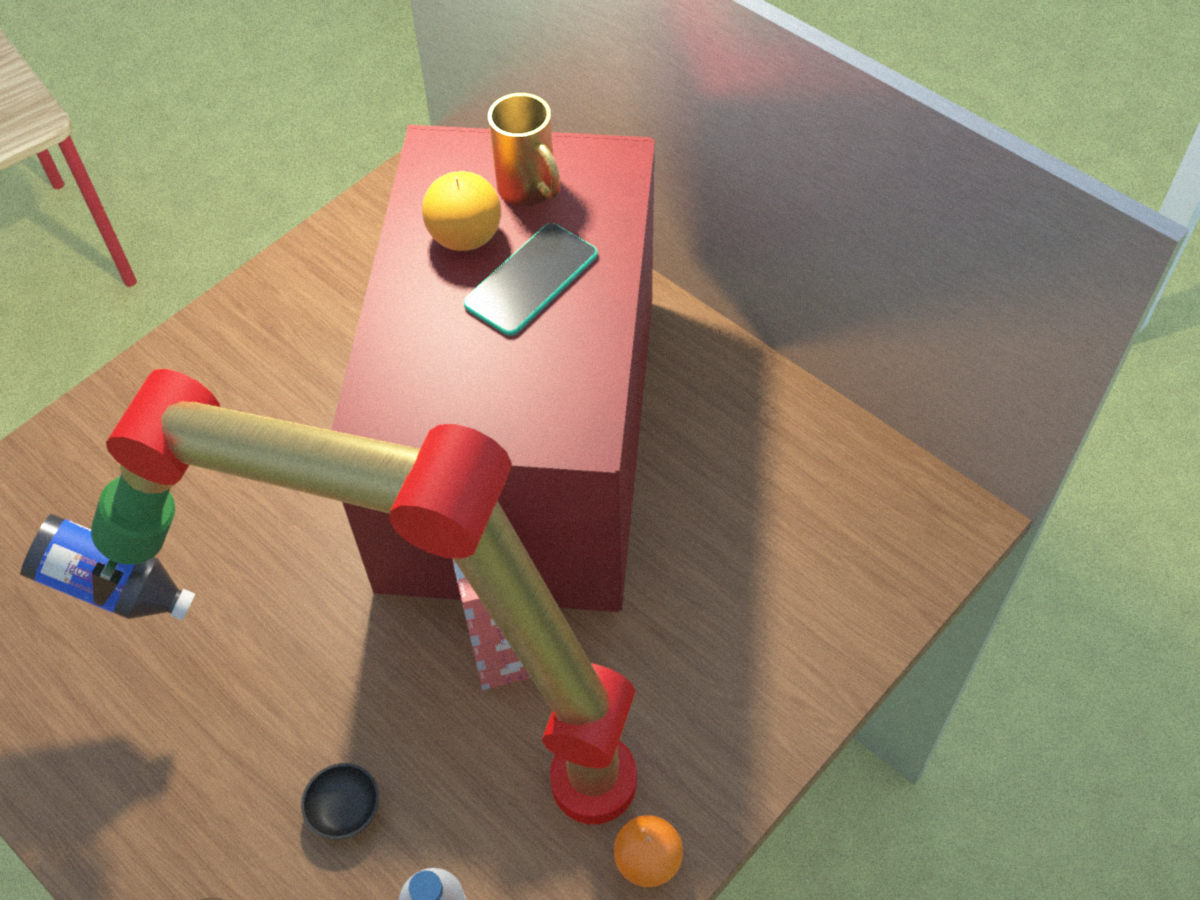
Q1. What is the distance between the camera and the spot at pixel (638, 148)?
A1. 5.1 feet

Q2. Report the depth value at the bowl seen at (340, 801).
A2. 4.7 feet

Q3. Which is nearest the camera out of the bottle seen at (74, 564) and the spot at pixel (683, 406)?
A3. the bottle seen at (74, 564)

Q4. Would the mug seen at (523, 154) be more than 2.2 feet from the camera in this shot? Reply YES or NO.
A4. YES

Q5. What's the distance to the phone seen at (530, 279) from the camera position?
A5. 4.7 feet

Q6. Which one is closer up, the spot at pixel (933, 89) or the spot at pixel (545, 134)?
A6. the spot at pixel (545, 134)

Q7. depth of the spot at pixel (472, 729)
A7. 4.8 feet

